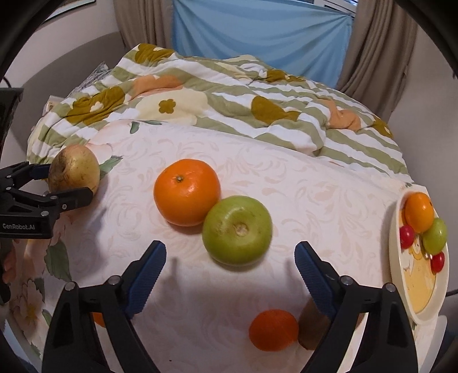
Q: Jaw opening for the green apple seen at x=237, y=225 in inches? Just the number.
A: 1.9
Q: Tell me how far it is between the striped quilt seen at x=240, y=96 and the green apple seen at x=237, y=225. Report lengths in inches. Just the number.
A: 23.4
